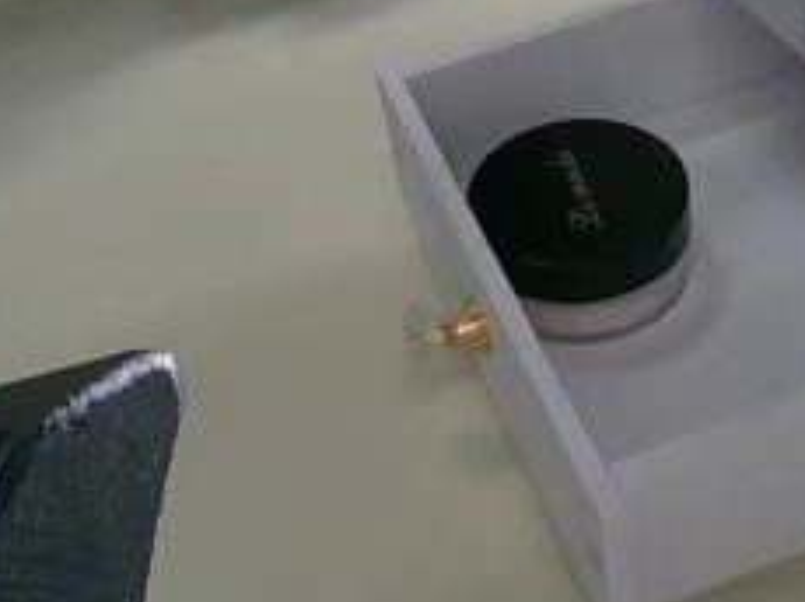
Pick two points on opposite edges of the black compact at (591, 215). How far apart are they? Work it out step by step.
Physical span ≈ 5.6 cm
Opposite edges: (546, 125), (645, 322)
Apparent span = sqrt((645 - 546)^2 + (322 - 125)^2) = 220 px
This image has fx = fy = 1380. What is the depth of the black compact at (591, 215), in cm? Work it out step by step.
Depth = focal length * physical span / apparent span = 1380 * 5.6 / 220 = 35.1 cm
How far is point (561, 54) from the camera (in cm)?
36.2
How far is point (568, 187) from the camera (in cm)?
33.5
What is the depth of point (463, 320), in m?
0.32
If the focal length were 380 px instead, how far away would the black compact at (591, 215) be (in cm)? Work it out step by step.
Depth = focal length * physical span / apparent span = 380 * 5.6 / 220 = 9.7 cm
